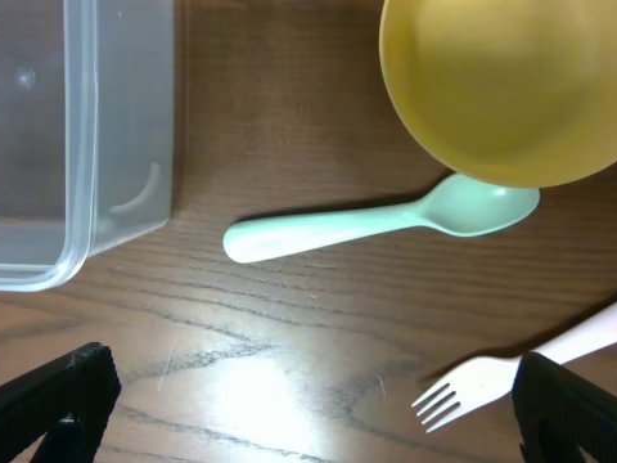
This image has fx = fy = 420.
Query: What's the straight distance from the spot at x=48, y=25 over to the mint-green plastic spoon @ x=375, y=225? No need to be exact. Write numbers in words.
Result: two hundred nine millimetres
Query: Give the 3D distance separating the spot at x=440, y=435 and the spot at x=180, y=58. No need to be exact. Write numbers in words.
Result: two hundred fifty millimetres
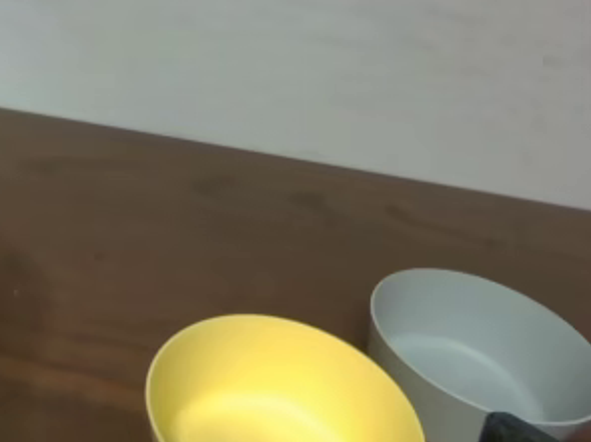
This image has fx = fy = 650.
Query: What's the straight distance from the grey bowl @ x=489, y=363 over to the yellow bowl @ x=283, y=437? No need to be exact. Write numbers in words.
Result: one hundred fifty-five millimetres
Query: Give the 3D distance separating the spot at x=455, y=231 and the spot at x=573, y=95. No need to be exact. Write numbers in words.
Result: one hundred sixty-one millimetres
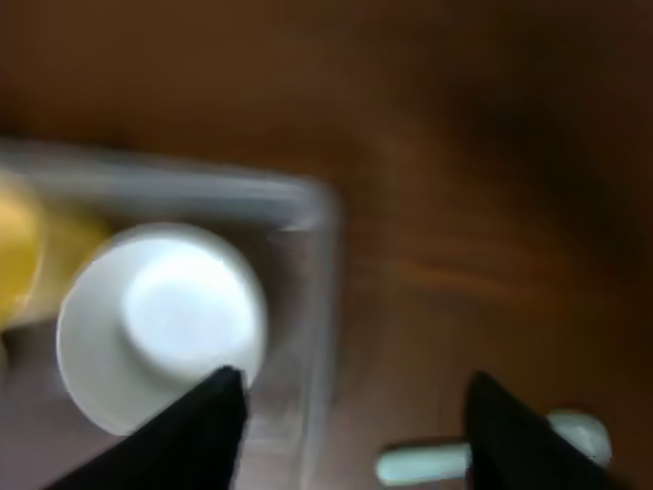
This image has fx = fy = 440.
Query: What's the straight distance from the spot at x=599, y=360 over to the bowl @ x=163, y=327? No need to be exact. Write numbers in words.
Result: three hundred ten millimetres
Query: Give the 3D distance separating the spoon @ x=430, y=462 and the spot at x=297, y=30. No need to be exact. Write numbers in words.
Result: three hundred thirty-five millimetres
